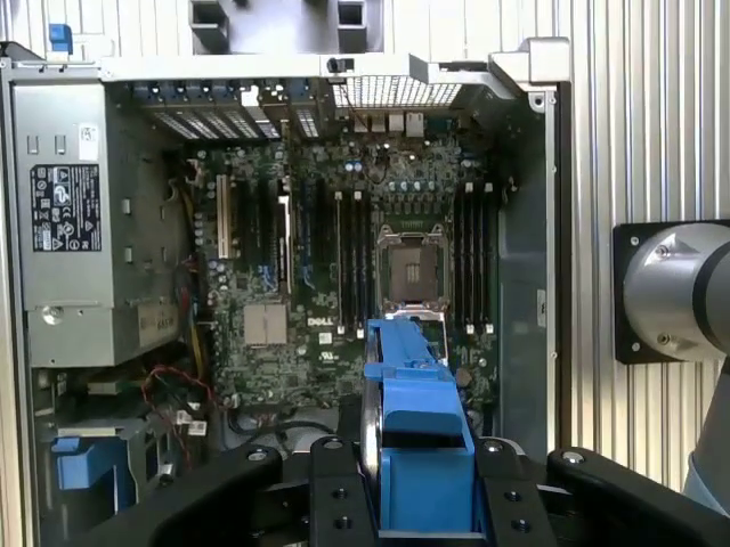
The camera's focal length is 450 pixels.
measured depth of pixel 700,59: 50.9 cm
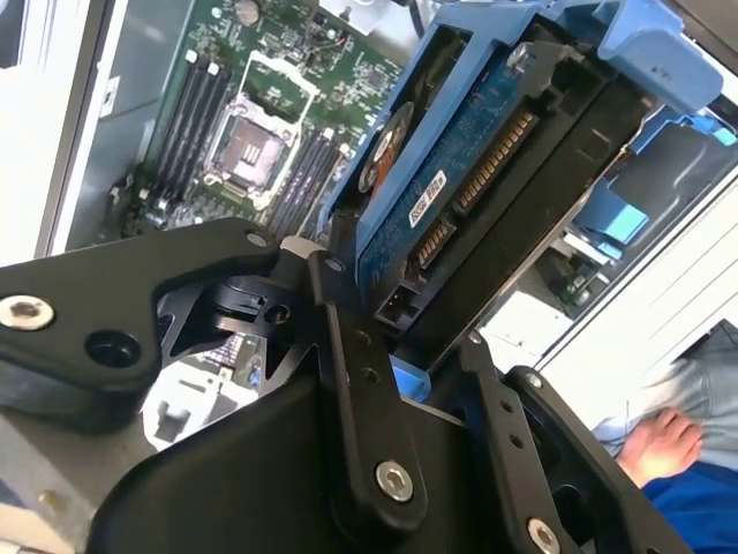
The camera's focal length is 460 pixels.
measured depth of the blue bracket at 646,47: 7.9 cm
